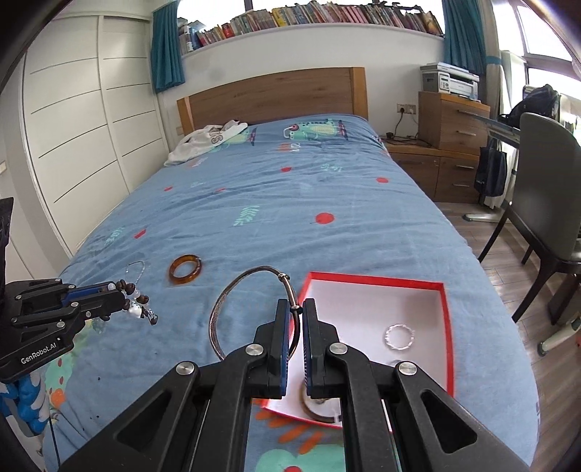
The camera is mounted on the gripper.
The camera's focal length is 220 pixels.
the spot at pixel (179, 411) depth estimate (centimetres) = 4.2
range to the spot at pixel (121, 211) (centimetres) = 79.8
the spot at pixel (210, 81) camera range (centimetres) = 139.3
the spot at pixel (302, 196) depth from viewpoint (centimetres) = 61.9
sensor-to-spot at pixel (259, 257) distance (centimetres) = 42.6
